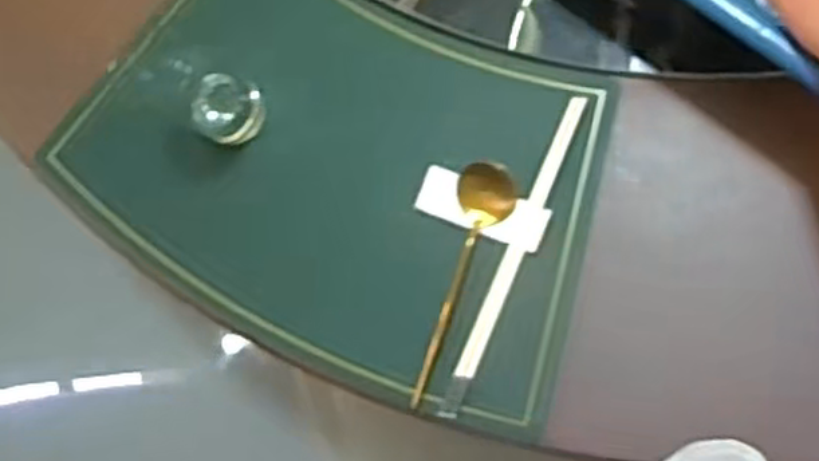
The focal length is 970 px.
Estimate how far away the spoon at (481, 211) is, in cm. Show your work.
Edges: (470, 164), (417, 411)
True span parallel to the image plane: about 20.0 cm
Apparent span = sqrt((470 - 417)^2 + (411 - 164)^2) = 253 px
Distance from the camera = focal length * true span / apparent span = 970 * 20.0 / 253 = 76.7 cm
